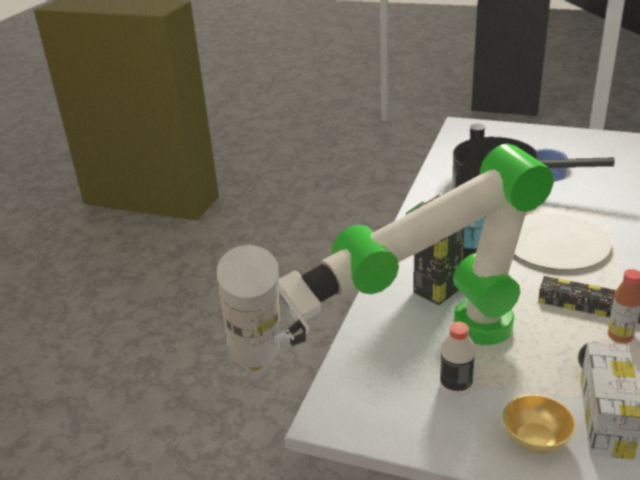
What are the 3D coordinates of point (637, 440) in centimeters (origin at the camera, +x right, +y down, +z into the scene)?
(47.3, 29.9, 111.2)

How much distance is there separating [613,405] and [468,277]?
343 millimetres

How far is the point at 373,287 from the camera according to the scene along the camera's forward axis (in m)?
1.247

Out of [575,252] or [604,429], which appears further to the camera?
[575,252]

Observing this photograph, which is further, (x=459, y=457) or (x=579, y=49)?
(x=579, y=49)

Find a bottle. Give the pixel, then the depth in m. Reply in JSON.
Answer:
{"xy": [457, 362], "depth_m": 1.225}

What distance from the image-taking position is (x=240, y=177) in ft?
11.556

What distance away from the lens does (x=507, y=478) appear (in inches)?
44.09

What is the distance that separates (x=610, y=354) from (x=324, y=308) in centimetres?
150.7

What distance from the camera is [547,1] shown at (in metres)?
3.609

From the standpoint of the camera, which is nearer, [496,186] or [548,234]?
[496,186]

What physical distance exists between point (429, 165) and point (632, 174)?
0.511m

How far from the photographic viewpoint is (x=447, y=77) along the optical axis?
447.4 cm

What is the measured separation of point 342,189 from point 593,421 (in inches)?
91.02

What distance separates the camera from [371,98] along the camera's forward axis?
4260 millimetres

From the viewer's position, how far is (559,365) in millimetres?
1319

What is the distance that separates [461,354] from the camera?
3.996ft

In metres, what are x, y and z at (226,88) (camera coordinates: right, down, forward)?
(-0.566, -0.917, 4.520)
